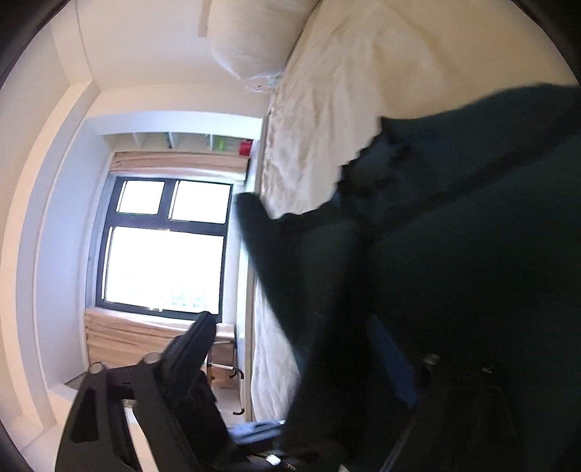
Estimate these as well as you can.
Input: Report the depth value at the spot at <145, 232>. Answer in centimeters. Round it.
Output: 208 cm
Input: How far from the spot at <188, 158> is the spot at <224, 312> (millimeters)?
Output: 1690 mm
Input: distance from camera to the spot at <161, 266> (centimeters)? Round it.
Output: 210 cm
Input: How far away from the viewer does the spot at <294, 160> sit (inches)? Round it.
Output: 17 in
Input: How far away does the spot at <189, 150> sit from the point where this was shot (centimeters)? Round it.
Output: 210 cm
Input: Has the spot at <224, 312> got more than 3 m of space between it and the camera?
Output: no
